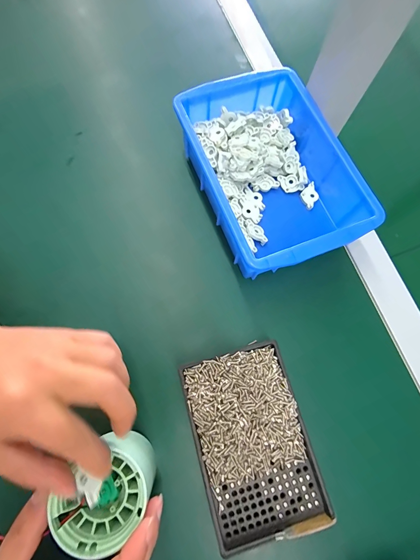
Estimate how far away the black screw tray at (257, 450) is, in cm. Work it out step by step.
Edge pixels: (223, 355), (280, 540)
True size ≈ 15.6 cm
Apparent size = √((280 - 223)² + (540 - 355)²) = 194 px
Focal length ≈ 280 px
Distance from the camera = focal length × true size / apparent size = 280 × 15.6 / 194 = 22.5 cm
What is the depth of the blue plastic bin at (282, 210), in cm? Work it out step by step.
Edge pixels: (234, 76), (319, 255)
True size ≈ 20.2 cm
Apparent size = √((319 - 234)² + (255 - 76)²) = 198 px
Distance from the camera = focal length × true size / apparent size = 280 × 20.2 / 198 = 28.6 cm
